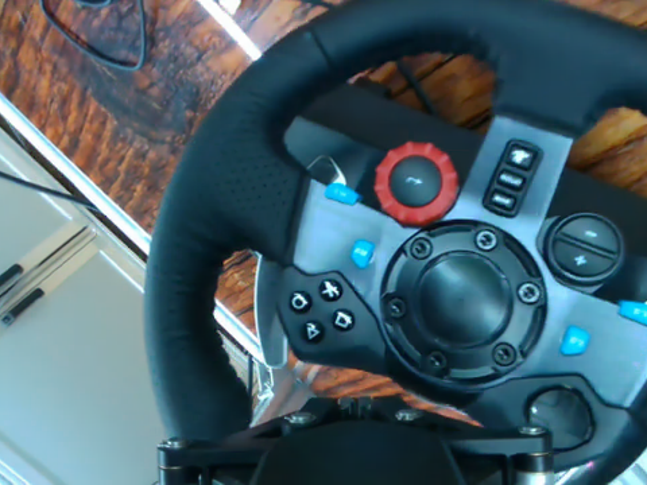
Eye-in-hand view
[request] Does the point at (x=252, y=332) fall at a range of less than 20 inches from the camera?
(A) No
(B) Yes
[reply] A
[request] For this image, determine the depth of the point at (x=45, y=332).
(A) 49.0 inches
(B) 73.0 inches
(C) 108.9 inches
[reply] B
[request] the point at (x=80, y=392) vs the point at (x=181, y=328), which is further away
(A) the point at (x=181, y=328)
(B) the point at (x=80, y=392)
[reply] B
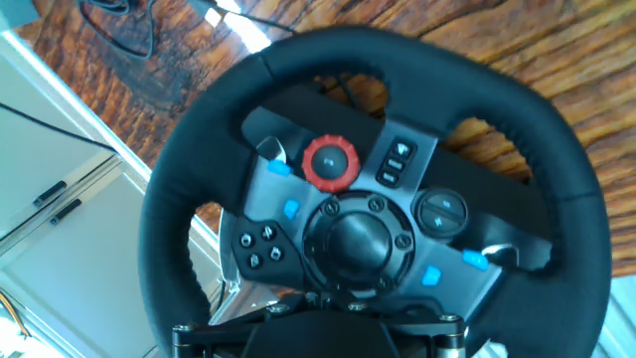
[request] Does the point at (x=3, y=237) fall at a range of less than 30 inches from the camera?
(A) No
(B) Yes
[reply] A
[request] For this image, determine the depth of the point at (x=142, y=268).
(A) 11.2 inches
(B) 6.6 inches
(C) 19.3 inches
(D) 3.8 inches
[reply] A
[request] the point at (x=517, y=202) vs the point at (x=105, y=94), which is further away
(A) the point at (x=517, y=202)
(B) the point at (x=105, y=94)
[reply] B
